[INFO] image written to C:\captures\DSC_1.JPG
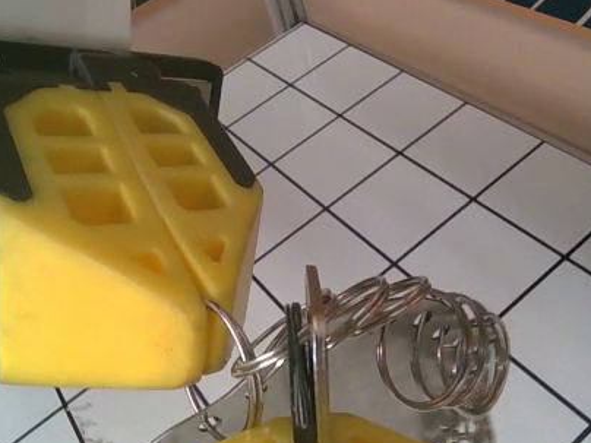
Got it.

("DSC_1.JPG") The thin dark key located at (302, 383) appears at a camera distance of 7.5 centimetres.
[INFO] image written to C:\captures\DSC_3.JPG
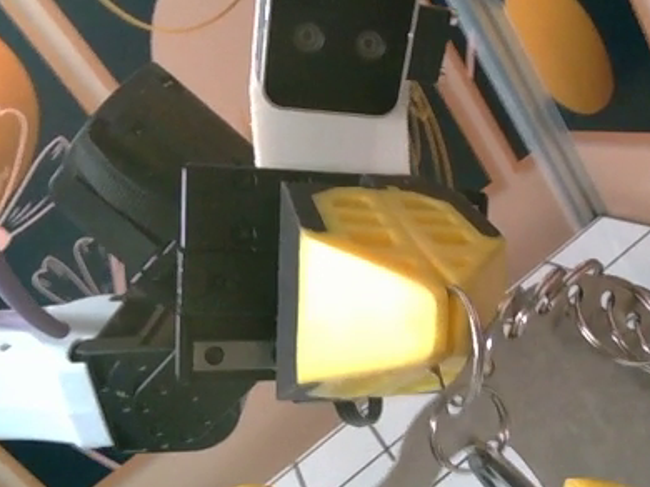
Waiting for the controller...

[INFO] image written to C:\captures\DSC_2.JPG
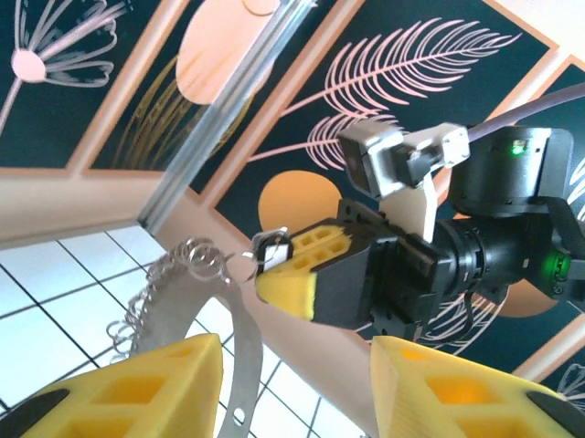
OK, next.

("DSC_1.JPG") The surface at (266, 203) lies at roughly 60.4 centimetres from the camera.
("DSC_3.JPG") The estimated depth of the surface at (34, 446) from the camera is 77.7 centimetres.
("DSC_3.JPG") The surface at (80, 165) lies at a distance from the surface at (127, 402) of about 10.4 centimetres.
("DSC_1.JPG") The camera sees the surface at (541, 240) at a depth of 49.0 centimetres.
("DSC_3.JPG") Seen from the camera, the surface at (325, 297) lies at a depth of 14.1 centimetres.
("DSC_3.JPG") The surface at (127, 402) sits 29.5 centimetres from the camera.
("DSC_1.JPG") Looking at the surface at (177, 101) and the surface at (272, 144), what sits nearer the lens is the surface at (177, 101).
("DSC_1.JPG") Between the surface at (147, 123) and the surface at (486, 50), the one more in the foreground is the surface at (147, 123).
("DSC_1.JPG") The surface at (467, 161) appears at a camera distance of 57.0 centimetres.
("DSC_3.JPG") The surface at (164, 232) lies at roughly 26.8 centimetres from the camera.
